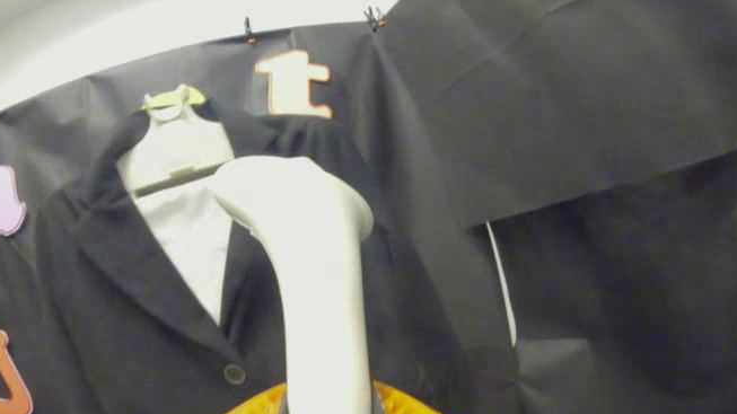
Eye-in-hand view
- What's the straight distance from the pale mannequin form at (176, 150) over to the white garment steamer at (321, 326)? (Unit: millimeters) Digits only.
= 329
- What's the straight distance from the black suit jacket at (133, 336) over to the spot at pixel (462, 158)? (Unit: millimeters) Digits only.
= 800
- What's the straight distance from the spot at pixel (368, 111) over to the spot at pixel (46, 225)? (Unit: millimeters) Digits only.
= 916
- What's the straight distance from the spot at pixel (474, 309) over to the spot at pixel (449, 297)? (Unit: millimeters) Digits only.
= 83
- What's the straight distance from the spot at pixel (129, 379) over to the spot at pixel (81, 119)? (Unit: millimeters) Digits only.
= 792
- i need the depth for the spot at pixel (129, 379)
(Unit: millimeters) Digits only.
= 250
